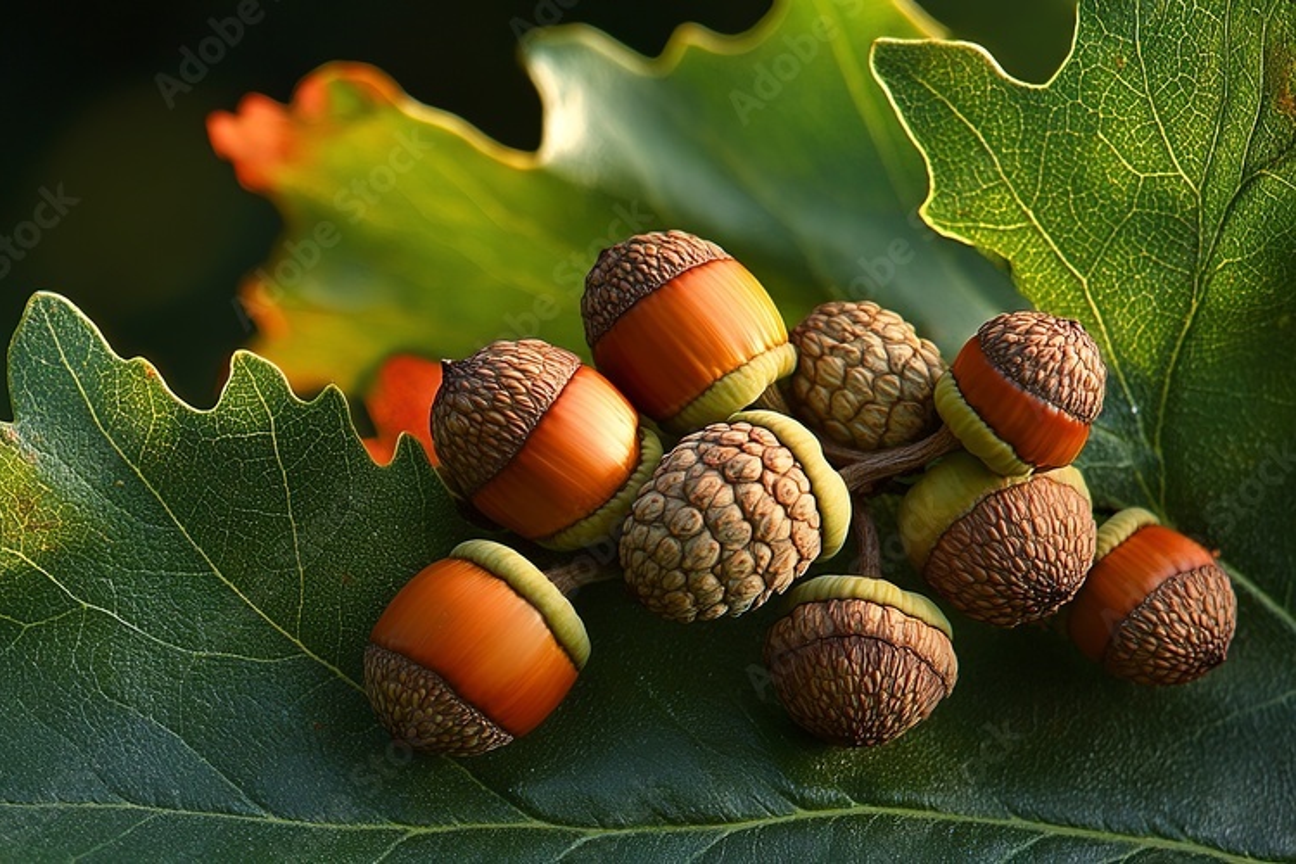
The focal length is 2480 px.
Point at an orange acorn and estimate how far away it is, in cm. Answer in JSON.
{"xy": [540, 443], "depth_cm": 20.5}
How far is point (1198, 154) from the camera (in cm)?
23.0
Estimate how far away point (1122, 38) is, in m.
0.228
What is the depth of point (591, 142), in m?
0.272
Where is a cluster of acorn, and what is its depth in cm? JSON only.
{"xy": [773, 501], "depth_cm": 20.3}
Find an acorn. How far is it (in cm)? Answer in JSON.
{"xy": [733, 519], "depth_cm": 20.2}
